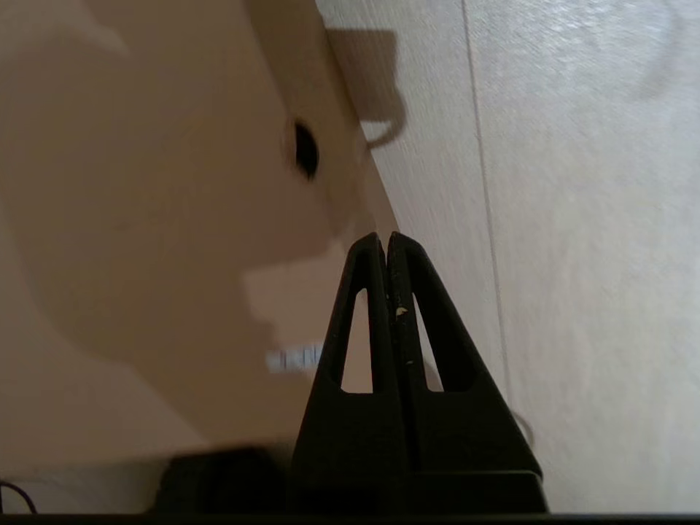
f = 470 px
Q1. Given the spot at pixel (607, 67) and the spot at pixel (475, 261), return the one closer to the camera.
A1. the spot at pixel (607, 67)

Q2. Given the spot at pixel (420, 232) and the spot at pixel (683, 33), return the one closer to the camera.
A2. the spot at pixel (683, 33)

Q3. The spot at pixel (683, 33) and the spot at pixel (475, 261): distance? No need to be exact.
A3. 200 mm

Q4. Please tell me the depth of the spot at pixel (476, 255) as seen from the camera. No need to be exact.
A4. 389 mm

Q5. dist the spot at pixel (561, 305) to the spot at pixel (420, 232)? No need to be exact.
A5. 143 mm

Q6. please estimate depth for the spot at pixel (665, 275)
No need to be exact.
A6. 374 mm

Q7. How far does the camera sit from the spot at pixel (561, 305)? No need to be exact.
A7. 407 mm

